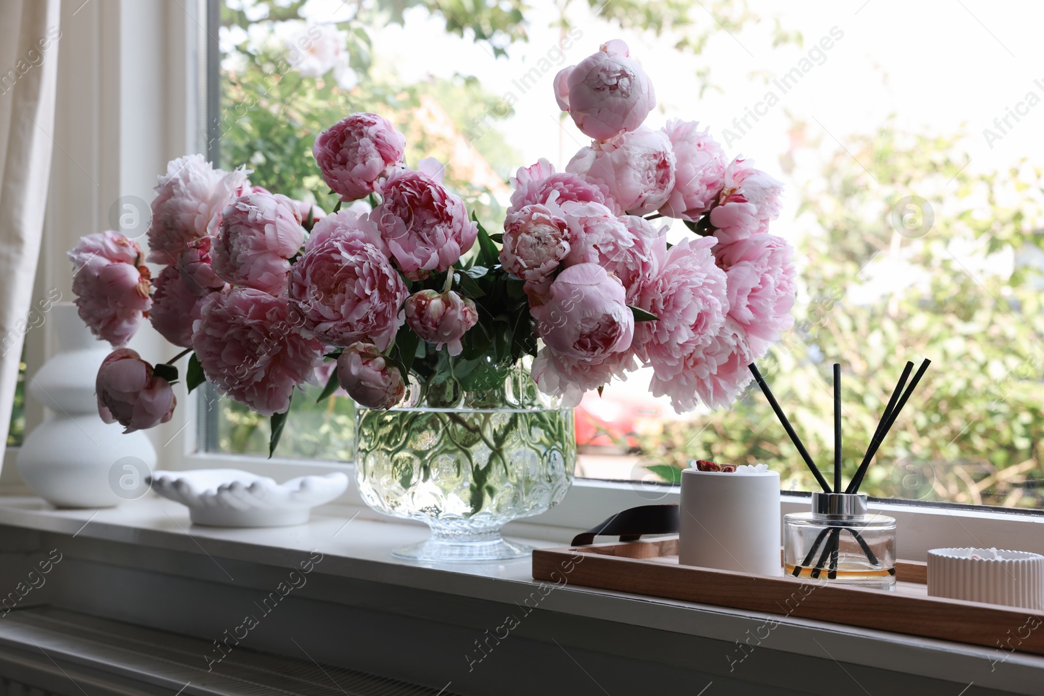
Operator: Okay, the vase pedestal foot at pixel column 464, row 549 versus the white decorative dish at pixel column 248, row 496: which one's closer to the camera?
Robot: vase pedestal foot
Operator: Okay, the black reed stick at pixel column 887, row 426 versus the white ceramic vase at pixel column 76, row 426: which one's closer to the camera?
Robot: black reed stick
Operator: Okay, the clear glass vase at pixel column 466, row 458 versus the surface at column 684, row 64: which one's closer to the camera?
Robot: clear glass vase at pixel column 466, row 458
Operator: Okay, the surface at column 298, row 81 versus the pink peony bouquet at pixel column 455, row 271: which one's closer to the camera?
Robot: pink peony bouquet at pixel column 455, row 271
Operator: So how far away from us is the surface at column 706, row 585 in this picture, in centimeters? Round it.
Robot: 97
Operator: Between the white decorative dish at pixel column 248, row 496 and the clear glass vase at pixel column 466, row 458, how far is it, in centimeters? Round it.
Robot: 32
